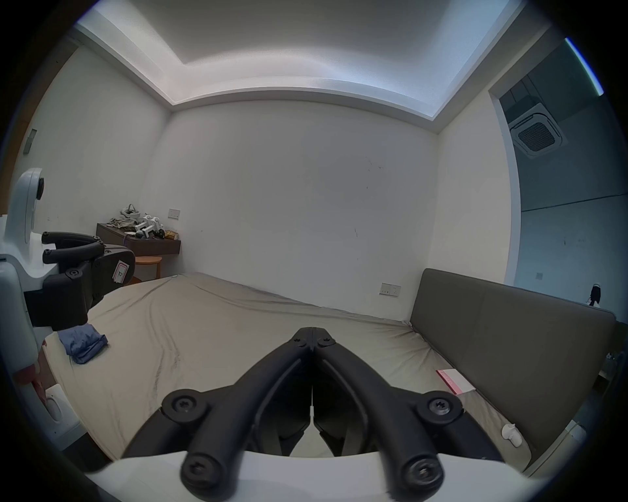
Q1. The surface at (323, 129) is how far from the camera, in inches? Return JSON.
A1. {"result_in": 56.6}

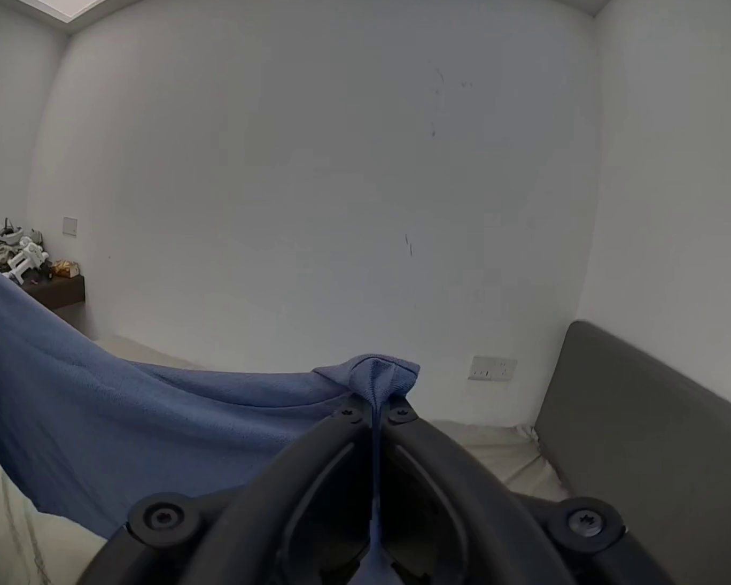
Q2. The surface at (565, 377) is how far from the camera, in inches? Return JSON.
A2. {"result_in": 35.2}

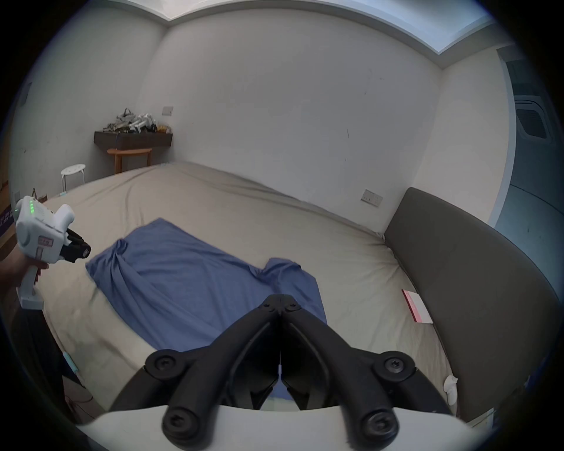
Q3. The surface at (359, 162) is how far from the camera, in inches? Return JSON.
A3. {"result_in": 45.1}

